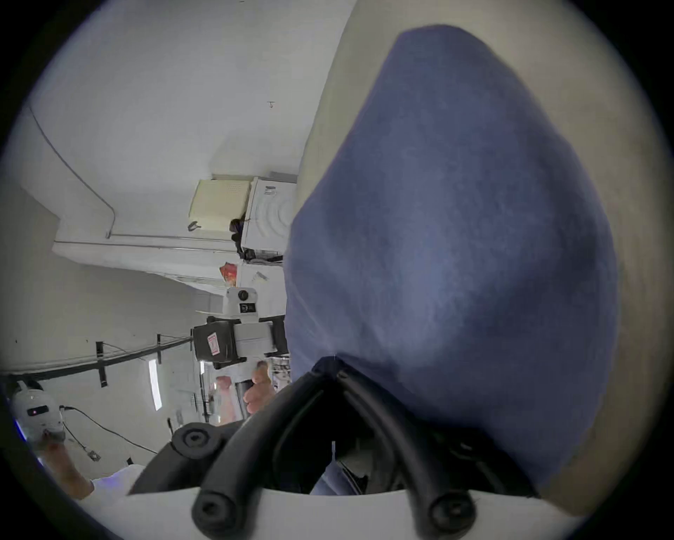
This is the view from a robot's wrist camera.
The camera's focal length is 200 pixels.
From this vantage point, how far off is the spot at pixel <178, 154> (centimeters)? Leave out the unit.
103.4
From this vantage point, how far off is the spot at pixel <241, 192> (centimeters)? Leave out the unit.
135.1
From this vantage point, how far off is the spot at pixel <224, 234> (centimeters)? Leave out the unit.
196.1
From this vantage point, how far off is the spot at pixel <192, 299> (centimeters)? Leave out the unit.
480.4
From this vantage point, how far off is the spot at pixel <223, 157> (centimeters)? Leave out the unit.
117.9
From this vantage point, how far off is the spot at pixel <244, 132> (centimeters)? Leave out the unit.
99.0
